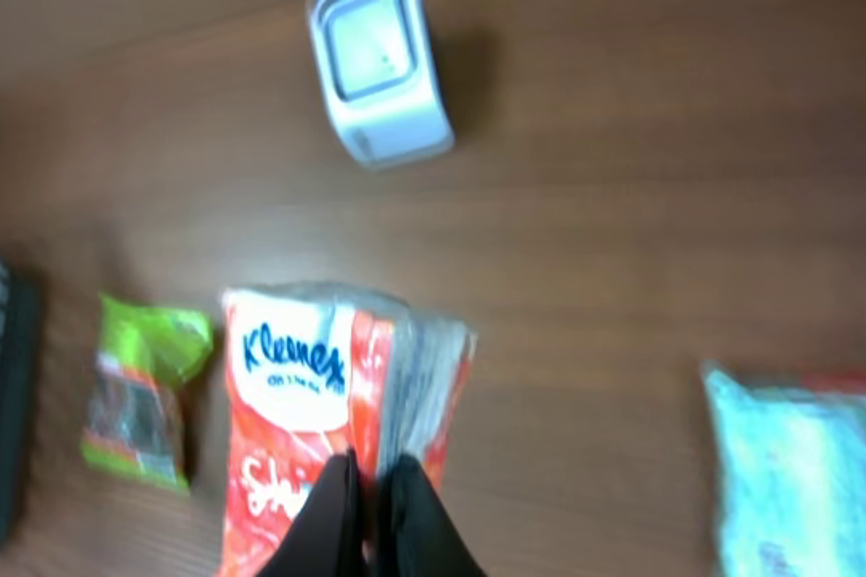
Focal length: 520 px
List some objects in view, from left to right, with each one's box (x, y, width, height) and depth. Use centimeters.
green snack bag: [82, 295, 130, 197], 47.9 cm
white plastic container: [308, 0, 146, 168], 40.6 cm

